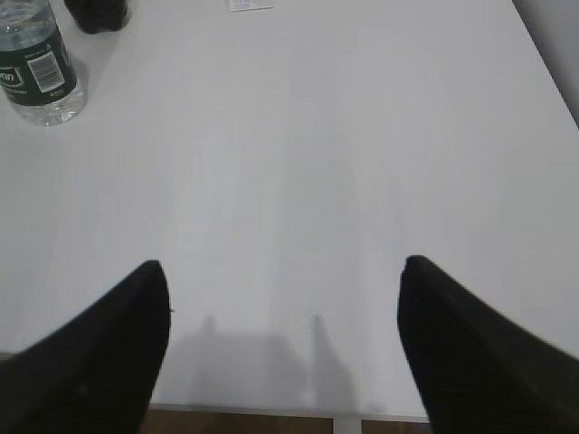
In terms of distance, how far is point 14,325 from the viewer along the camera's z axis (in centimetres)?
27.2

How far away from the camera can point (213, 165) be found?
0.350m

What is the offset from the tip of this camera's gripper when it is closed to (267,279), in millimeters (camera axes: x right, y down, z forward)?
(-15, 27, 174)

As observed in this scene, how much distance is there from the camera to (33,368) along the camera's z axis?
7.2 cm

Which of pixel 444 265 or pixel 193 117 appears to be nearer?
pixel 444 265

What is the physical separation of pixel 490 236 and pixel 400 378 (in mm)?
127

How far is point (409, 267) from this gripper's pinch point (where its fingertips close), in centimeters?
3.3

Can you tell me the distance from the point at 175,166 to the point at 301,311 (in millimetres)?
152

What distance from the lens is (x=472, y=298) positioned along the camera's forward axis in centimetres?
9.6

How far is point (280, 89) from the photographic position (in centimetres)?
40.4

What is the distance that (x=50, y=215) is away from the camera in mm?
318

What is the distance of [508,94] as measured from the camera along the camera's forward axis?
411 mm

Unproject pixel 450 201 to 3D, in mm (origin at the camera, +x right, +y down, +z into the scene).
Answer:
(121, 0, 339)

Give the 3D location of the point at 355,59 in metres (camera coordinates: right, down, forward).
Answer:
(0.062, -0.137, 0.432)

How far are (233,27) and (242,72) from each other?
0.071m

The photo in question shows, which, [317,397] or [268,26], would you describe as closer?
[317,397]

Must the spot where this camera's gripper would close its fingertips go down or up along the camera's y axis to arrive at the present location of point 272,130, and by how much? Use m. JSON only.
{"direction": "up", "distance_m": 0.085}

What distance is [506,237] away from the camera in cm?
32.2

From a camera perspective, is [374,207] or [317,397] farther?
[374,207]

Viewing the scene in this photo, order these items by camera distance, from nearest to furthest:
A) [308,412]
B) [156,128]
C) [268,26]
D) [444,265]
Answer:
1. [308,412]
2. [444,265]
3. [156,128]
4. [268,26]

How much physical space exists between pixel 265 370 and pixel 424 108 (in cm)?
26.2

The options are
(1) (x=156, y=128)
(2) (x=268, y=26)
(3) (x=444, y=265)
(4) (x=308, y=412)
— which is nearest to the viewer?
(4) (x=308, y=412)

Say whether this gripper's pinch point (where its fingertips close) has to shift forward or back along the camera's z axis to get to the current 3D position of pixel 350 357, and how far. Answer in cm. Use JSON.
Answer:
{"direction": "forward", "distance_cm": 14.8}

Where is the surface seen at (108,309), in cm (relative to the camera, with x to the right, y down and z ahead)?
(-3.7, 2.2, 9.1)

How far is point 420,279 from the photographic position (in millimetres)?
105

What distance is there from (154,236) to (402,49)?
302 mm
